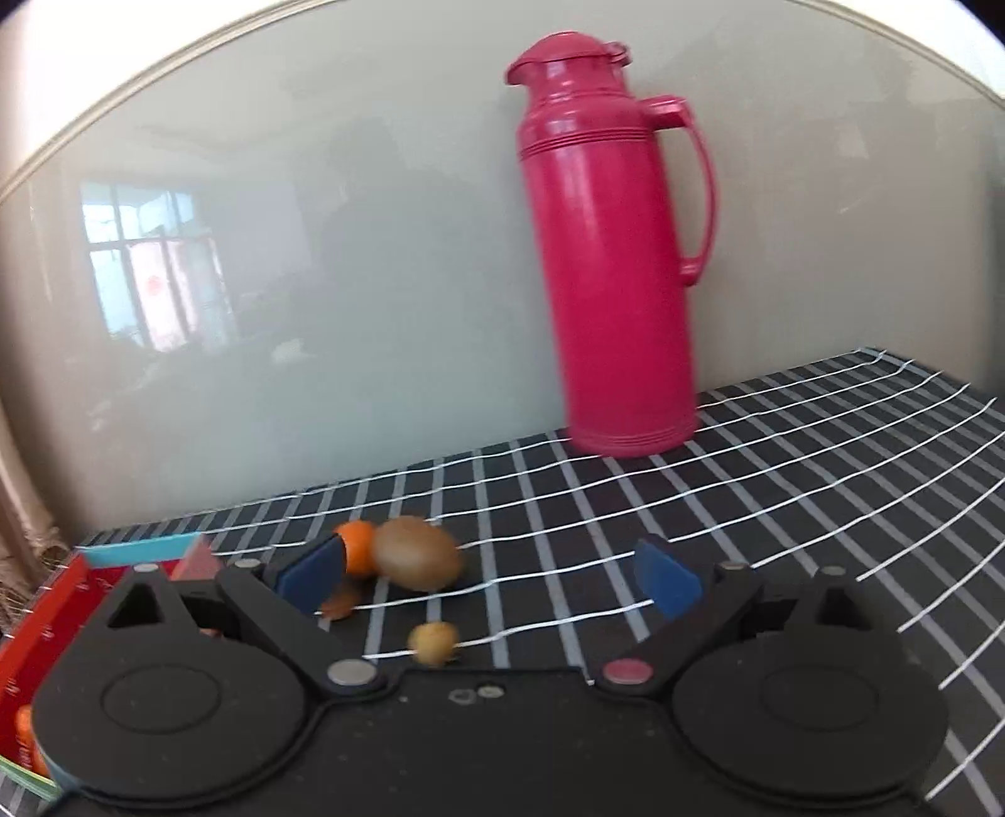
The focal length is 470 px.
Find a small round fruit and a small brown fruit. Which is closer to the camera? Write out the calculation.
Small round fruit: at (434, 642), depth ≈ 22.8 cm
Small brown fruit: at (416, 554), depth ≈ 28.3 cm
Compare the depths: 22.8 < 28.3
Answer: small round fruit
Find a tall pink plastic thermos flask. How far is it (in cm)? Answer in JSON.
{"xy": [619, 273], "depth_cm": 35.7}
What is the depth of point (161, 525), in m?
0.46
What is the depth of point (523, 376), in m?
0.50
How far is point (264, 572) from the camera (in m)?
0.09
